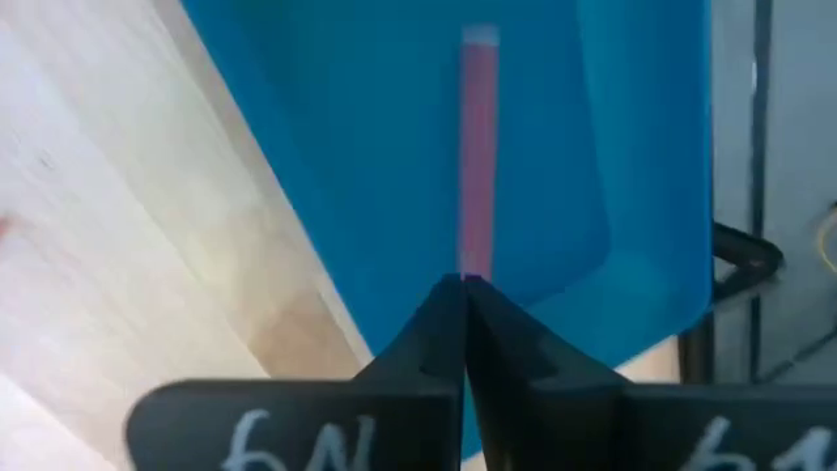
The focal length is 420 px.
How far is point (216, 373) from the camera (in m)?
0.229
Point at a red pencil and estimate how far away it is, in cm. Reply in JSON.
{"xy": [478, 157], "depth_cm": 23.2}
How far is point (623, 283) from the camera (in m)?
0.277
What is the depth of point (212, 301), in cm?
21.4
